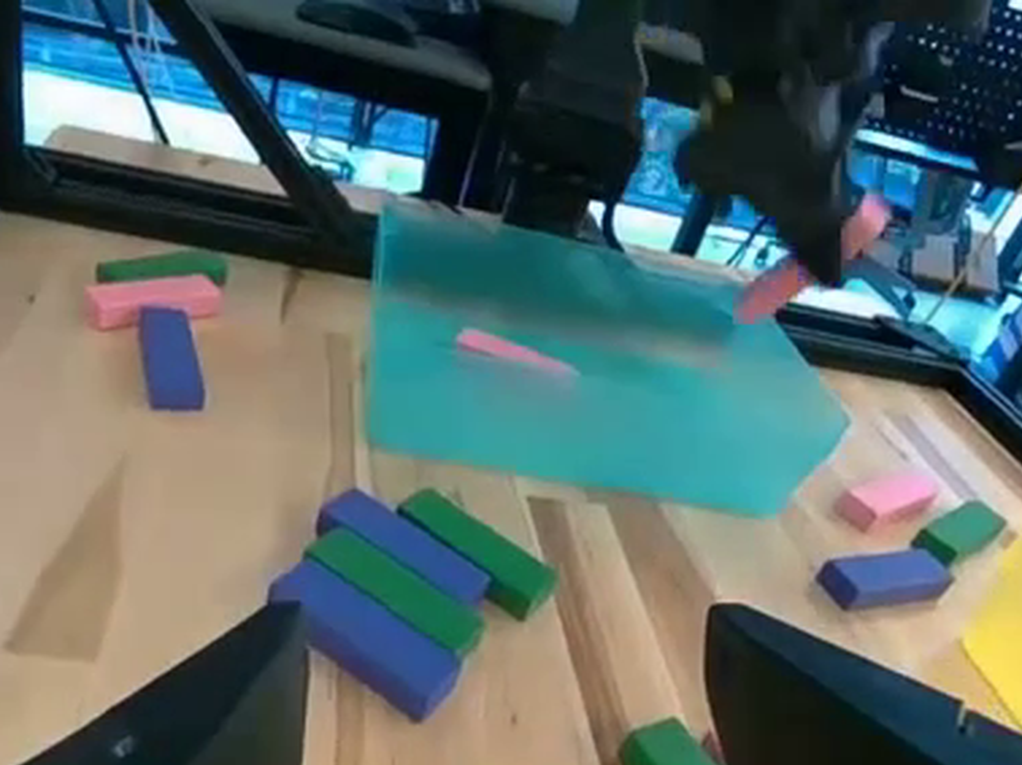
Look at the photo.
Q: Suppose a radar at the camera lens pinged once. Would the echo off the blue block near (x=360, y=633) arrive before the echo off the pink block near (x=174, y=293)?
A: Yes.
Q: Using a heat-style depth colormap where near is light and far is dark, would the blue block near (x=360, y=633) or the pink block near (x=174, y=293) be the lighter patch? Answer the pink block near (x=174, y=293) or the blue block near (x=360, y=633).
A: The blue block.
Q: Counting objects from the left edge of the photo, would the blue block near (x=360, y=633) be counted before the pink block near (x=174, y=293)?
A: No.
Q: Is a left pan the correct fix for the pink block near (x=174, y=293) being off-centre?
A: Yes.
